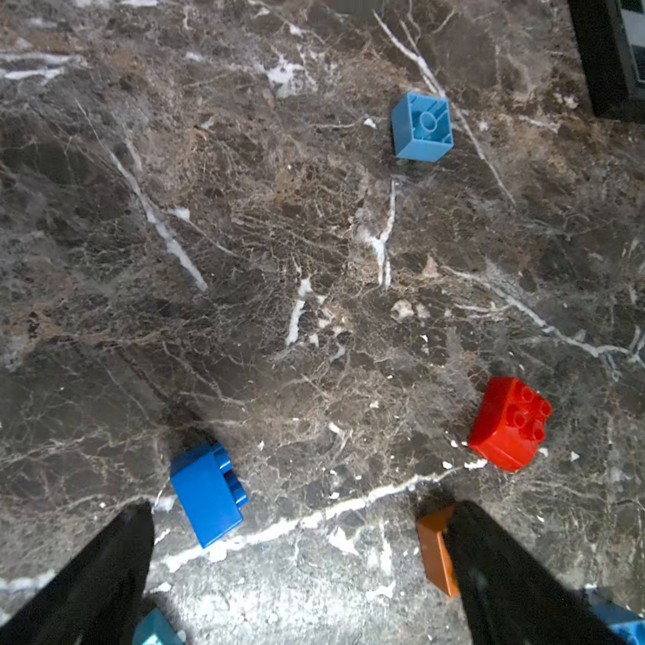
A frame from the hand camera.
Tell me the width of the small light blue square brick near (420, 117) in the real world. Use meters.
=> 0.039 meters
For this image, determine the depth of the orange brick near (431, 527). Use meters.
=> 0.203 meters
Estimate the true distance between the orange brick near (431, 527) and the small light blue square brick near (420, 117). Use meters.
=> 0.233 meters
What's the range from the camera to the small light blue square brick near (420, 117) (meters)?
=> 0.233 meters
